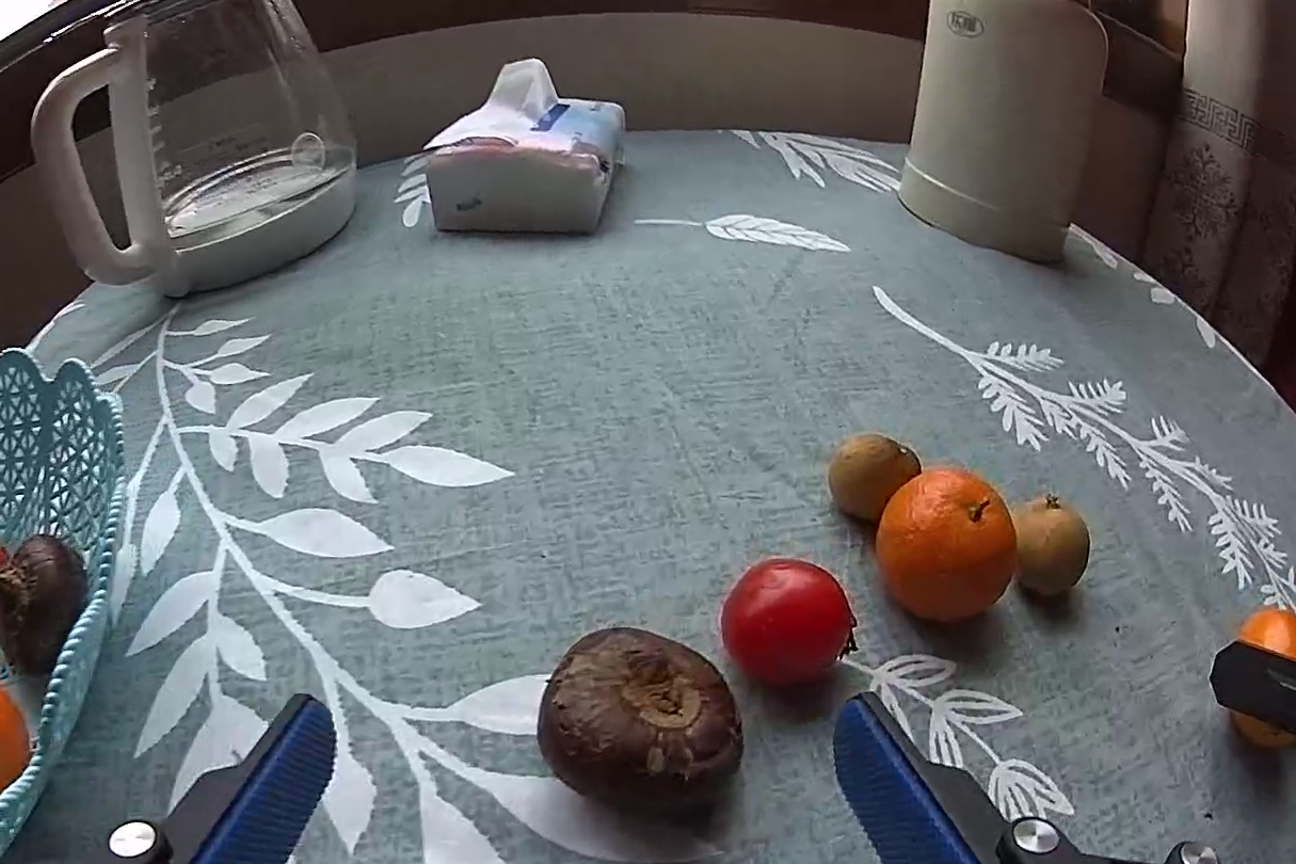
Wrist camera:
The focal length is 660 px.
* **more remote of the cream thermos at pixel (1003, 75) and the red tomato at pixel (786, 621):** cream thermos
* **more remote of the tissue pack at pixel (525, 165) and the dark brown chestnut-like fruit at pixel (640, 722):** tissue pack
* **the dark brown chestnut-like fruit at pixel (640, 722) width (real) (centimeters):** 4
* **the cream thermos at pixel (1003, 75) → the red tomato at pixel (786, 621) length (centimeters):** 37
